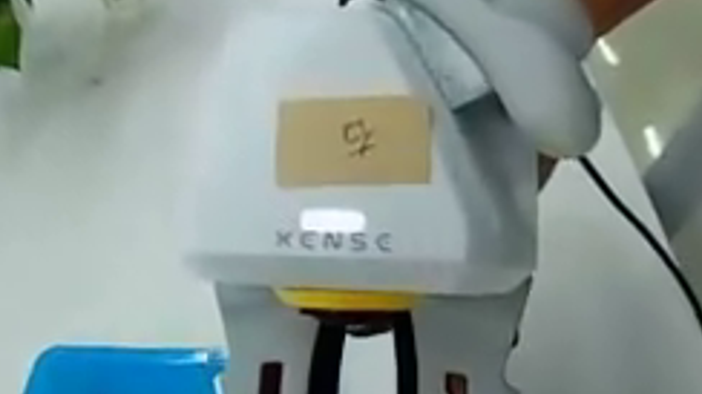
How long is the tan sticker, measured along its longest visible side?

2.6 centimetres.

